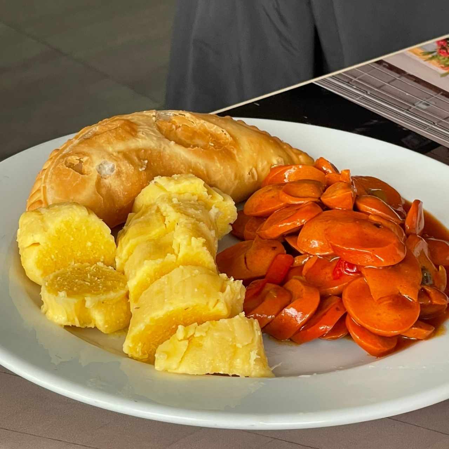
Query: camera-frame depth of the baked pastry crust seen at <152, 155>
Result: 0.606 meters
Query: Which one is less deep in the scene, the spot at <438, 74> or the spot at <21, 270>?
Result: the spot at <21, 270>
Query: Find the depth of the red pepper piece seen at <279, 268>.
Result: 0.558 meters
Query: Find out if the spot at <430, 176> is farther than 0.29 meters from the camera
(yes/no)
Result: yes
